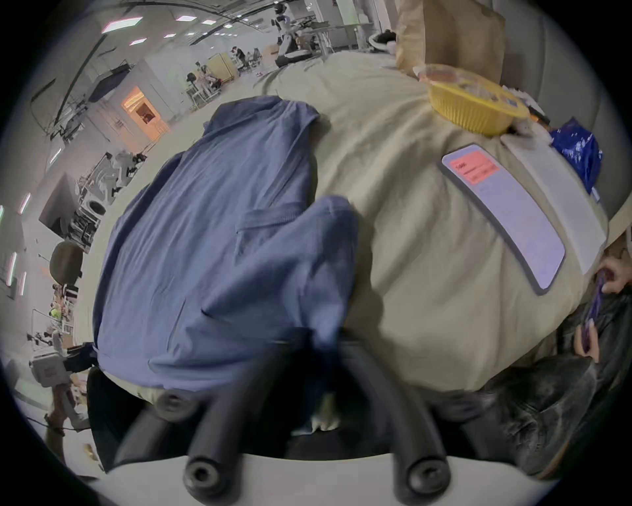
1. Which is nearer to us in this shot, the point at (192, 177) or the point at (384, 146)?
point at (384, 146)
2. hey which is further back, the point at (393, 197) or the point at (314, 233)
point at (393, 197)
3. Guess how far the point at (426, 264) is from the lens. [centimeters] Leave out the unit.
11.7
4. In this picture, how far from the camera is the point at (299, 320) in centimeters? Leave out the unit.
11.4
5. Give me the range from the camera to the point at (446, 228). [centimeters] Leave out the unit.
12.2
